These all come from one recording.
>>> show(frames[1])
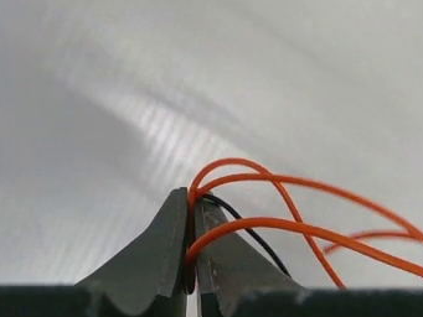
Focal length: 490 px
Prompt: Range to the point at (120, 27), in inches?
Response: Approximately 6.8 inches

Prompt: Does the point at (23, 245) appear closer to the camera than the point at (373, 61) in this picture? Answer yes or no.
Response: Yes

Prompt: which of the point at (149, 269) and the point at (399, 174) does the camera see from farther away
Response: The point at (399, 174)

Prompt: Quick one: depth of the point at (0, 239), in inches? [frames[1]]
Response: Approximately 6.9 inches

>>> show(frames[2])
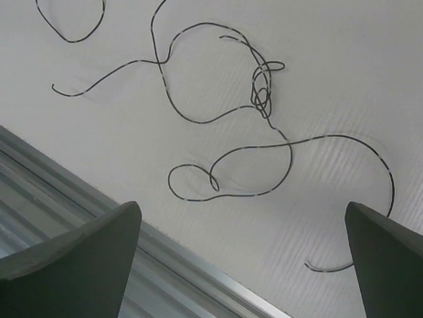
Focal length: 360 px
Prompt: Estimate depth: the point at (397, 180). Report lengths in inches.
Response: Approximately 10.4 inches

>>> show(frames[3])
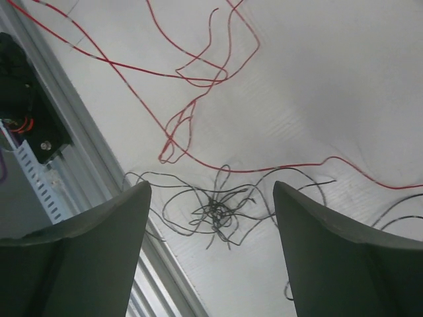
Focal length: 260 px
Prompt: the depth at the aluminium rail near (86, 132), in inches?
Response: Approximately 14.2 inches

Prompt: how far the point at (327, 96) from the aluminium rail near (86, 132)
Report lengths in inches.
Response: Approximately 12.3 inches

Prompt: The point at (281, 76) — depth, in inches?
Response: Approximately 10.4 inches

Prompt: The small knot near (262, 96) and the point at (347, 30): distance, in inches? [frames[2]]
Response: Approximately 3.4 inches

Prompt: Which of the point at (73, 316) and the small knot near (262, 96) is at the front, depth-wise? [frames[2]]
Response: The point at (73, 316)

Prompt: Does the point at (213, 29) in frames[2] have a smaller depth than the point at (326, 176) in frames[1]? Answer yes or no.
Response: No

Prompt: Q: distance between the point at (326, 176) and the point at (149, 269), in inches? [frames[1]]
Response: Approximately 5.6 inches

